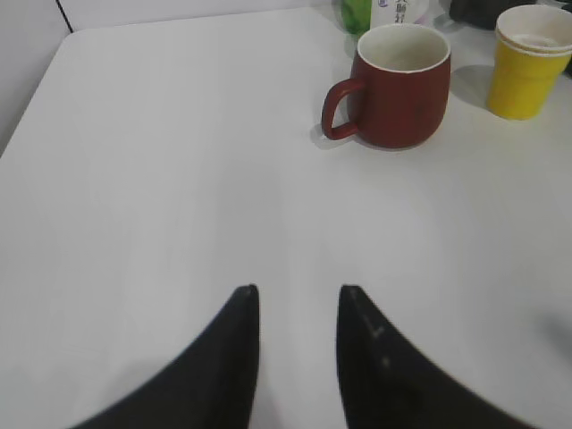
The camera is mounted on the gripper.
Tell me how wide the cup at (396, 88) is.
A: 0.8 inches
B: 3.2 inches
C: 0.4 inches
D: 1.6 inches
-> B
Order the cup at (396, 88) and the black mug at (481, 13) by distance to the camera: which is closest?
A: the black mug
B: the cup
-> B
How far from the camera would you say the handle at (344, 88) is?
A: 52.0 inches
B: 27.2 inches
C: 14.2 inches
D: 99.5 inches
-> C
